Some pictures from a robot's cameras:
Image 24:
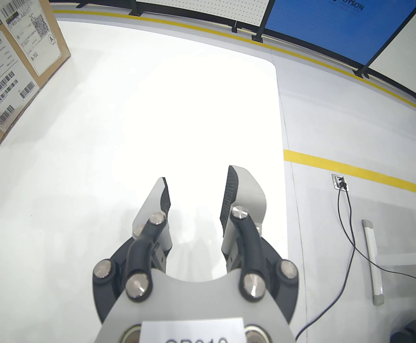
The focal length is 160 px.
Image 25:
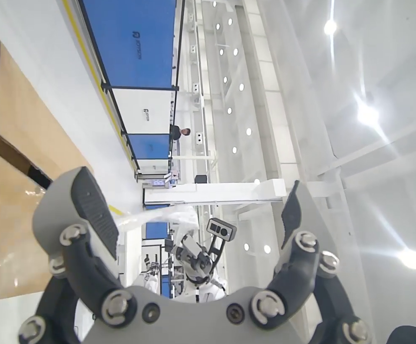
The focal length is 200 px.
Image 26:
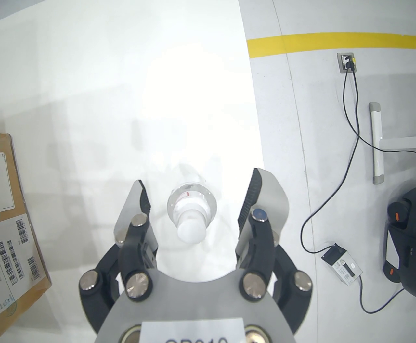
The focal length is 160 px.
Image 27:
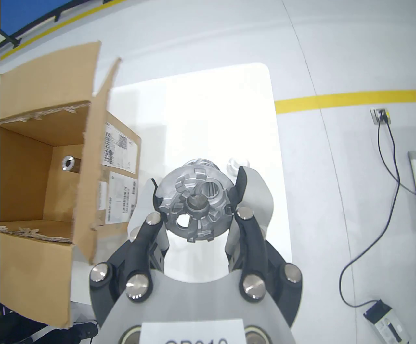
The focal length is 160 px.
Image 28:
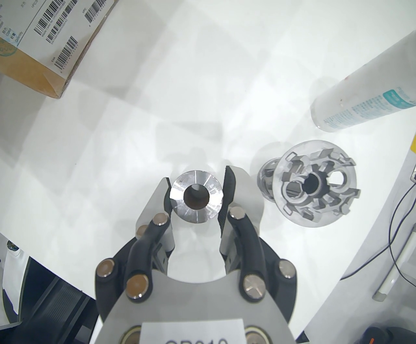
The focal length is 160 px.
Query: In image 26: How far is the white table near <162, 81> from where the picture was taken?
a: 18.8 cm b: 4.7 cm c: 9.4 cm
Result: a
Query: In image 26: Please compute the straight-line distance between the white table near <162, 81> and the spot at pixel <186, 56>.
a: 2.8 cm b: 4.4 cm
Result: b
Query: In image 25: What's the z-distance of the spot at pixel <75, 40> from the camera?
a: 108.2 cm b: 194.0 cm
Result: b
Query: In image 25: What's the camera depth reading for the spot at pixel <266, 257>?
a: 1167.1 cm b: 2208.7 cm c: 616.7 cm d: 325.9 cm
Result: c
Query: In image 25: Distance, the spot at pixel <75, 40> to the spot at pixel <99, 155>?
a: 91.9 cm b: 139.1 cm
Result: b
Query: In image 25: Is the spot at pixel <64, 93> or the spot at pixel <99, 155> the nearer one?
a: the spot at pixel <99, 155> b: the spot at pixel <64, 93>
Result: b
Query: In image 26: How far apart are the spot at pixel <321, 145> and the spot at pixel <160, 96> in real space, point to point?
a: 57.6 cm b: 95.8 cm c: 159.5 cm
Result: b
